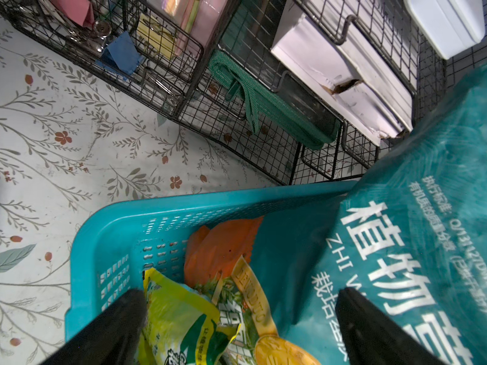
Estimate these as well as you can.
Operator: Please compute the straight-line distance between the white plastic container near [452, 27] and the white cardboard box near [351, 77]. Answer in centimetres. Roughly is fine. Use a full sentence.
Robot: The distance of the white plastic container near [452, 27] from the white cardboard box near [351, 77] is about 9 cm.
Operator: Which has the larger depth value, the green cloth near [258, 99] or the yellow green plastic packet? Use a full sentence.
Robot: Checking the green cloth near [258, 99] against the yellow green plastic packet, the farther from the camera turns out to be the green cloth.
